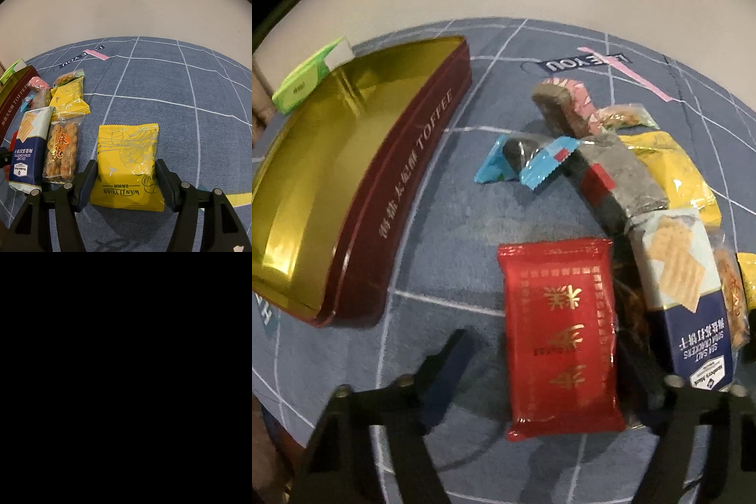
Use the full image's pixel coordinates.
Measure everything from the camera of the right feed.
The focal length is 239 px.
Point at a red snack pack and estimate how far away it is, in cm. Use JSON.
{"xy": [562, 337], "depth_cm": 10.2}
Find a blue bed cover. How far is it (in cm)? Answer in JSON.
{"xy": [451, 240], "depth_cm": 13.1}
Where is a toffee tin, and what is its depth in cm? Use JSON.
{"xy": [351, 182], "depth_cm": 13.1}
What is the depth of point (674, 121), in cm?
18.0
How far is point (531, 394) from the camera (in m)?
0.096
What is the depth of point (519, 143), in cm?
12.0
